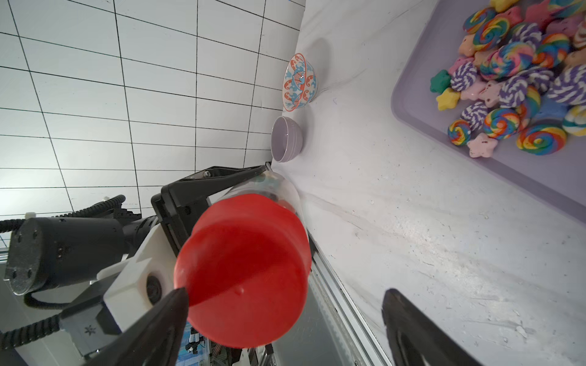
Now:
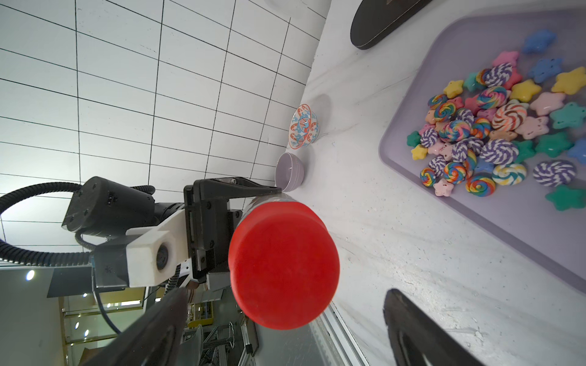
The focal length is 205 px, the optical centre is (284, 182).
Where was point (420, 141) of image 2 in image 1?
[450, 83]
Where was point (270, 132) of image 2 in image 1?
[263, 93]
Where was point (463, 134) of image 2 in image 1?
[521, 63]
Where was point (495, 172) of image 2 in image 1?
[569, 117]
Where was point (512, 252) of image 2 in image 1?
[585, 232]
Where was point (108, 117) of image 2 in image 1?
[72, 93]
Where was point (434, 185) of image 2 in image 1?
[468, 143]
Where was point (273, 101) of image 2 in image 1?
[262, 55]
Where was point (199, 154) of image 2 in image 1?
[185, 127]
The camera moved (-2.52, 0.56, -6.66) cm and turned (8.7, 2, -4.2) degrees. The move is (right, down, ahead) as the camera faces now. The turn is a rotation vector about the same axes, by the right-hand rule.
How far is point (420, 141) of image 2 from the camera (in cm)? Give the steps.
Match in image 1: (450, 83)
Lens distortion: small, but non-square pixels can throw off triangulation
Depth ≈ 32.0 cm
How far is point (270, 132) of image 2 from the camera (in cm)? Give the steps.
Match in image 1: (263, 93)
Lens distortion: small
Without the rotation = (263, 93) rotated by (-8.7, -2, 4.2) degrees = (262, 126)
Disparity in x = 262 - 270 = -8 px, too small to triangulate
Depth ≈ 76.6 cm
